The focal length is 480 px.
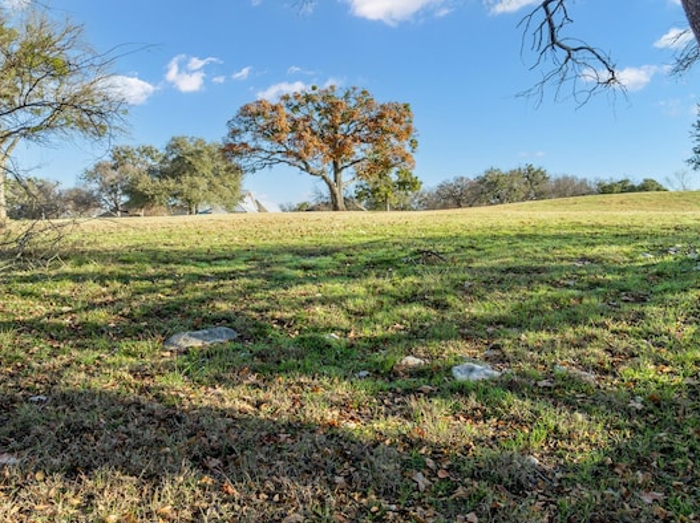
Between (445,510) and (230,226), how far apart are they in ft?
40.8

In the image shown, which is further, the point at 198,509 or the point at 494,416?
the point at 494,416

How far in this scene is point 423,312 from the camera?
5.15m

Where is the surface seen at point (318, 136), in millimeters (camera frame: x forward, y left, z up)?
(29881, 1990, 7822)

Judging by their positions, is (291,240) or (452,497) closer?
(452,497)

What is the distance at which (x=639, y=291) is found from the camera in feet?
18.8

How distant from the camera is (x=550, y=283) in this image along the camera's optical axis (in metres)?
6.18

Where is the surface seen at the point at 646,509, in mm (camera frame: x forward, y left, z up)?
(2387, -1435, -1200)

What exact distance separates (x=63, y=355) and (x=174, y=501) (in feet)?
7.63

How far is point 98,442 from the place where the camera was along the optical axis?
9.29 feet

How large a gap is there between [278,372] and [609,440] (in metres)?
2.32

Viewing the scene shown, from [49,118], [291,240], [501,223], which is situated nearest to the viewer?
[49,118]

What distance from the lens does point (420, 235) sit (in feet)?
37.3

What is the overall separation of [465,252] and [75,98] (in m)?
6.18

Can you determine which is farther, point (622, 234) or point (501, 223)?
point (501, 223)

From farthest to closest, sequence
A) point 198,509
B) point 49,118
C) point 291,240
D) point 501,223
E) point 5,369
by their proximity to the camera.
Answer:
point 501,223
point 291,240
point 49,118
point 5,369
point 198,509

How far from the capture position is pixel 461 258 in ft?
25.7

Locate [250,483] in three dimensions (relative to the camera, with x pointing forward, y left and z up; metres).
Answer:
(2.52, 0.52, -1.15)

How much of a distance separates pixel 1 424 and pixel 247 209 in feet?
146

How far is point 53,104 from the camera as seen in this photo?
14.1 ft

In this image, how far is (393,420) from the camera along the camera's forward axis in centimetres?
318

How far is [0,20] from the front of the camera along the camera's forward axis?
14.5ft

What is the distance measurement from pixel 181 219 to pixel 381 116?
1629 cm
